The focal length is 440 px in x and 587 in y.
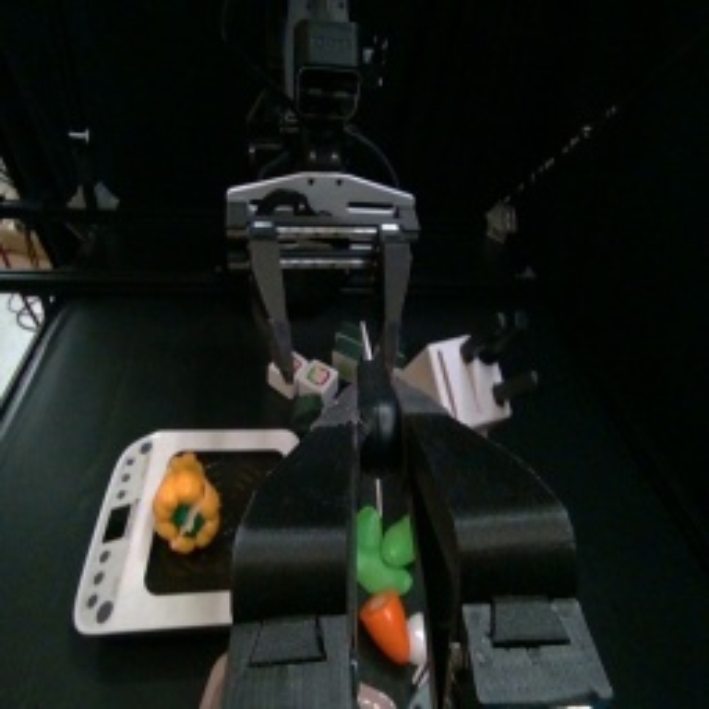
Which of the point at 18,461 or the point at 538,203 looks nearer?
the point at 18,461

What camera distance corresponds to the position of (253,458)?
0.43m

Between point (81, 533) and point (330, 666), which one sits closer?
point (330, 666)

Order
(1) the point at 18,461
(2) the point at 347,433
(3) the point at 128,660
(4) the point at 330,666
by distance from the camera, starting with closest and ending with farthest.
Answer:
(4) the point at 330,666
(2) the point at 347,433
(3) the point at 128,660
(1) the point at 18,461

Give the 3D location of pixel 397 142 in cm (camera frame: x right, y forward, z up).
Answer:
(6.3, 67.7, 24.5)

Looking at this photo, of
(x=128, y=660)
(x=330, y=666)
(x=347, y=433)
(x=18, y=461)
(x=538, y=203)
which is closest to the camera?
(x=330, y=666)

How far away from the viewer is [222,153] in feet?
2.20

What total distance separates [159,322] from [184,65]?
27.3 cm

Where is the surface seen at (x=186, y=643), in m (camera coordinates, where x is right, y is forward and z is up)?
(-0.133, 0.339, -0.172)

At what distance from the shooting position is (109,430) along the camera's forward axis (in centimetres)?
45.9

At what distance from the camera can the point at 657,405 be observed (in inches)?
19.90

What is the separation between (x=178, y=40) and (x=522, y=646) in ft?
2.24

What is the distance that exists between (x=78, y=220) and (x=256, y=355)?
1.172 feet

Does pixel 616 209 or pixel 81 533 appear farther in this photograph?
pixel 616 209

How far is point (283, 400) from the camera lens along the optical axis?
1.693ft

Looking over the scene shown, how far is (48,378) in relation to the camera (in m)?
0.50

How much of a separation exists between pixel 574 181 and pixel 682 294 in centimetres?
21.4

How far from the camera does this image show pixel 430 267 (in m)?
0.70

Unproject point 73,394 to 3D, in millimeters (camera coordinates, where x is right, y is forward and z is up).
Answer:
(-320, 486, -36)

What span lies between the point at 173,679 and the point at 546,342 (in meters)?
0.57

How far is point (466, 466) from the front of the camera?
9.0 centimetres

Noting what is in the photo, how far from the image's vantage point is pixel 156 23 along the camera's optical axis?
57.3 centimetres
